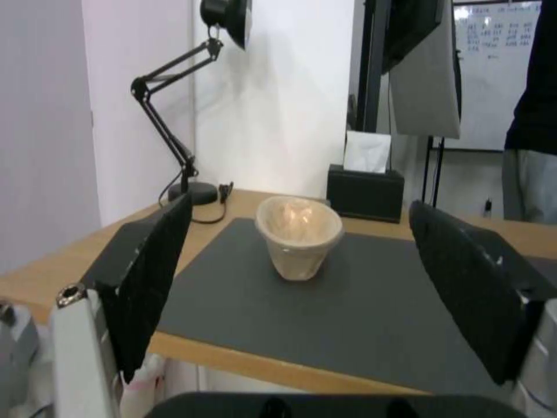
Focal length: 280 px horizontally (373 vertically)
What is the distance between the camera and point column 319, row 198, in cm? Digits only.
94.3
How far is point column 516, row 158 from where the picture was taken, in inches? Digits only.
48.0
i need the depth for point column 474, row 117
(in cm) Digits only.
236.9
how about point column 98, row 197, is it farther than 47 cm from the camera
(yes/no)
Yes
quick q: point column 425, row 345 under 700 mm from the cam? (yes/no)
Yes
